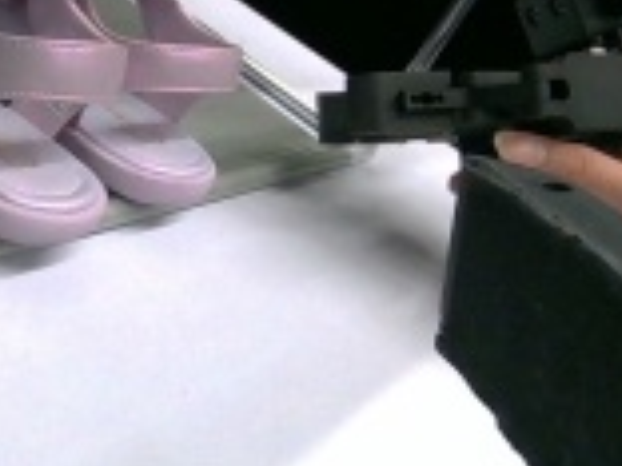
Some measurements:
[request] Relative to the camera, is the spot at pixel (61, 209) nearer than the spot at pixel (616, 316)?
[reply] No
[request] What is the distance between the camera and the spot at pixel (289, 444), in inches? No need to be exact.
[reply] About 10 in
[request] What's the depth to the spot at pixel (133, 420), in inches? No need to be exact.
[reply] About 9 in
